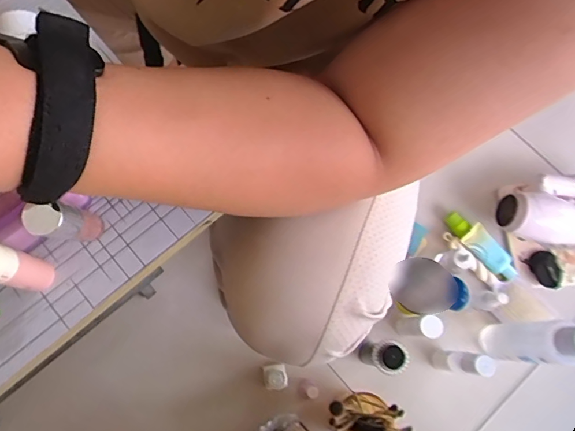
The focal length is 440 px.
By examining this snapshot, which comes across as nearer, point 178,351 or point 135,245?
point 135,245

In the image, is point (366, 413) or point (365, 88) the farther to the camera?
point (366, 413)

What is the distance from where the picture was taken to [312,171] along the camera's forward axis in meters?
0.25

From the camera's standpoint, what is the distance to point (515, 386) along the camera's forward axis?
0.79m

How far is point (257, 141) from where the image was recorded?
22.9cm

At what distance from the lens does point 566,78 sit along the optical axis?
228 mm

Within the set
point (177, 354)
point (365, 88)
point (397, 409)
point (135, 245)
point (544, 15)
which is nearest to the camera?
point (544, 15)

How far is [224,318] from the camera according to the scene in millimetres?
775

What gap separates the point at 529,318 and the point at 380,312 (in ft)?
1.47

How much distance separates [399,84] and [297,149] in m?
0.06

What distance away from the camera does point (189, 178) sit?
0.721 feet

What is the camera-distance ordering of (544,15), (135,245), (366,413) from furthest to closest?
1. (366,413)
2. (135,245)
3. (544,15)

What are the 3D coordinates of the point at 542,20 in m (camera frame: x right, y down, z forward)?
(0.110, -0.085, 0.201)

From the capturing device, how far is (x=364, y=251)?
327 mm

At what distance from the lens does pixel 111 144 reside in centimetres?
19.2

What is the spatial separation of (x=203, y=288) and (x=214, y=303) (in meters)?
0.04

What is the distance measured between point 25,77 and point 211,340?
2.157 feet

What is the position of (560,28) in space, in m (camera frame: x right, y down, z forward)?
(0.117, -0.081, 0.200)

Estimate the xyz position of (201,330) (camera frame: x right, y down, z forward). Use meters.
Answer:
(-0.154, 0.206, 0.781)

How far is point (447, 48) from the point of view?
0.718 ft

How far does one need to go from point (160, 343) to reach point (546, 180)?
74.3cm

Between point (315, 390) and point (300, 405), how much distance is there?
0.116 ft

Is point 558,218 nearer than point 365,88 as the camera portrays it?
No
